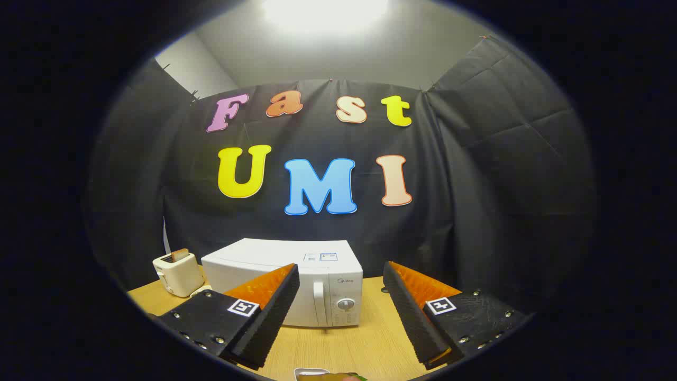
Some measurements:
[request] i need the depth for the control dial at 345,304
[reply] 309 mm
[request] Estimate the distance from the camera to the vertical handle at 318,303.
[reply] 286 mm
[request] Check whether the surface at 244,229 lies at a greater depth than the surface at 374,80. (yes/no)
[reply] No
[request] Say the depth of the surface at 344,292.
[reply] 312 mm
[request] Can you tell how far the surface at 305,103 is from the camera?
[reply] 849 mm
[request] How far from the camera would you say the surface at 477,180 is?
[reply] 596 mm
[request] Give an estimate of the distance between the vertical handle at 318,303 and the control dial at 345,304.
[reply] 62 mm
